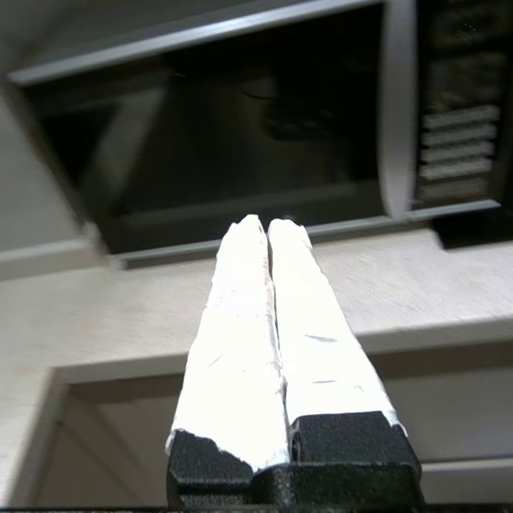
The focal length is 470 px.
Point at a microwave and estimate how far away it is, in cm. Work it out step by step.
Pixel: (313, 112)
Edge pixels: (38, 130), (510, 130)
Span in pixels = 510 − 38 = 472 px
Actual span ≈ 50.8 cm
Distance = focal length × actual span / span in pixels = 470 × 50.8 / 472 = 50.6 cm
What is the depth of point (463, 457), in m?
0.68
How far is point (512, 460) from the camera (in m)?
0.67
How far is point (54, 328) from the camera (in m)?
0.63
